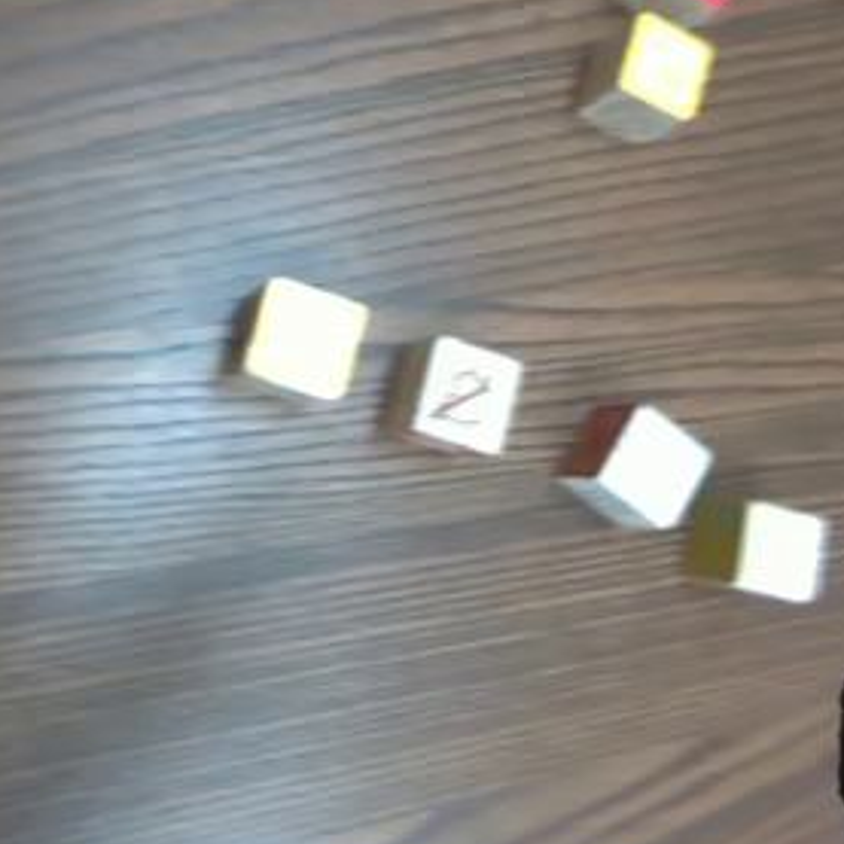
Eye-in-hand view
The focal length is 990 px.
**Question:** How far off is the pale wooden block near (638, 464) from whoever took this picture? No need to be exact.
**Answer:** 0.32 m

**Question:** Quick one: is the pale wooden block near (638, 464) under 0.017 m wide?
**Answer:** Nope

